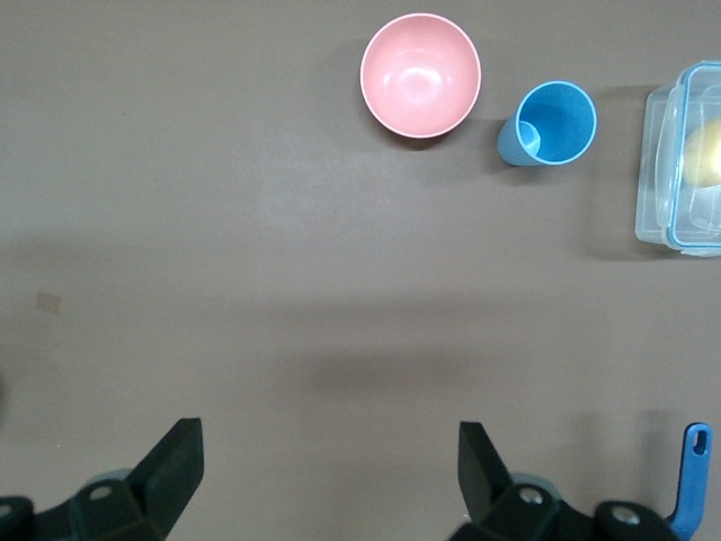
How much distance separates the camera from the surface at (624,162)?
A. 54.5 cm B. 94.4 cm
A.
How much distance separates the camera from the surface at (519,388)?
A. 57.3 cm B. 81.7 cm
A.
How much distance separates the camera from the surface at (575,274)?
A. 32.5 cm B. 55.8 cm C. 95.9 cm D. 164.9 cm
B.
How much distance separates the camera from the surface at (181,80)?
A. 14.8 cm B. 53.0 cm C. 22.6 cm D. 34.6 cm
B.
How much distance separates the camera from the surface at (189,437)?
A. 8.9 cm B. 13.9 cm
B.
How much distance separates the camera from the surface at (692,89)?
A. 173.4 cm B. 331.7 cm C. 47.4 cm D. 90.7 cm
C.
